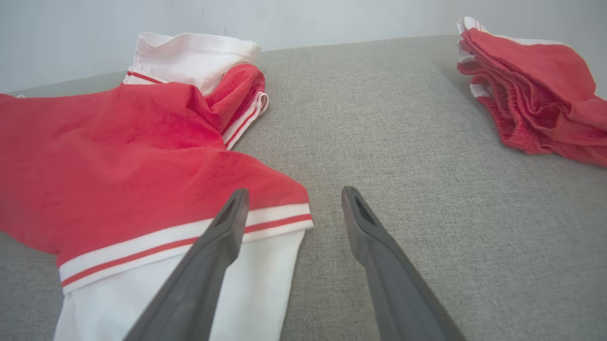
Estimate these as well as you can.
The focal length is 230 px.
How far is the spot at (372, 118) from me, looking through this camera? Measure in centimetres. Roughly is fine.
22 cm

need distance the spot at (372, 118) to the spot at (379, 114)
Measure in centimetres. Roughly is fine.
1 cm

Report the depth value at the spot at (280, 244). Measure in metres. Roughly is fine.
0.14 m

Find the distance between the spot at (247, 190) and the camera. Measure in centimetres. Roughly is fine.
10 cm

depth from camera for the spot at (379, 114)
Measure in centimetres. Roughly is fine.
22 cm

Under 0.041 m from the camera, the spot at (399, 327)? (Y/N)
N

